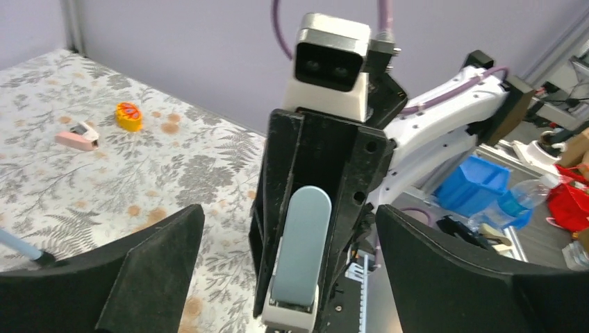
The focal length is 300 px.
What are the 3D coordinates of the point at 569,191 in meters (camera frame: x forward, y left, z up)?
(2.576, -2.388, -0.193)

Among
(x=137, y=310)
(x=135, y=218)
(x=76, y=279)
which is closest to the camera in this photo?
(x=76, y=279)

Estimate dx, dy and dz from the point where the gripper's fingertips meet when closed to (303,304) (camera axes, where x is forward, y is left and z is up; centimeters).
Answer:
(0.3, -0.6, -5.1)

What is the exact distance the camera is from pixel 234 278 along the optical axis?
49.0 centimetres

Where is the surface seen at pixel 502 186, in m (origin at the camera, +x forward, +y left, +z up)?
(0.845, -0.590, -0.049)

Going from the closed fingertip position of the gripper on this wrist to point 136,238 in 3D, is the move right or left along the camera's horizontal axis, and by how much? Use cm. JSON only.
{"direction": "left", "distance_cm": 4.9}

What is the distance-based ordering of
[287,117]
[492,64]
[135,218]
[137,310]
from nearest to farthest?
[137,310], [287,117], [492,64], [135,218]

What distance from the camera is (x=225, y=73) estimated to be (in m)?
0.759

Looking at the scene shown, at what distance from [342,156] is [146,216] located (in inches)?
16.98

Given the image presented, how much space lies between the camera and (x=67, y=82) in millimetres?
668

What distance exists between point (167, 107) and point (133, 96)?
0.081m

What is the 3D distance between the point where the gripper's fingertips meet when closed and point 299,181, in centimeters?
6.6

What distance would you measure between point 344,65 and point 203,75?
677 mm

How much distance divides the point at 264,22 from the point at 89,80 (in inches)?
17.10

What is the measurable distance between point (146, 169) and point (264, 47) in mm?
380

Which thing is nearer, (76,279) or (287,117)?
(76,279)

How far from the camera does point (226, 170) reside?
2.128 ft

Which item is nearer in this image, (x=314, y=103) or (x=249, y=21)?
(x=314, y=103)

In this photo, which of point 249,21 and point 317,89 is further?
point 249,21

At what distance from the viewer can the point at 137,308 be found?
0.280 ft

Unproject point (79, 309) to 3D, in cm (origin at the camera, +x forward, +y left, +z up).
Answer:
(6.2, 4.5, -2.9)

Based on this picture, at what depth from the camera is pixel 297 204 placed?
146 millimetres

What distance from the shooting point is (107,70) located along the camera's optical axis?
29.31 inches

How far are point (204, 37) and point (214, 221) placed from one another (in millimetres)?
448

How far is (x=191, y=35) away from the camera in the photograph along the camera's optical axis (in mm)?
713

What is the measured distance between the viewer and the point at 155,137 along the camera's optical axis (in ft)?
2.117

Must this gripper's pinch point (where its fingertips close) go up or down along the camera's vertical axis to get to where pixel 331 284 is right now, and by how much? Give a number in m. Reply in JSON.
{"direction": "down", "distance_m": 0.048}
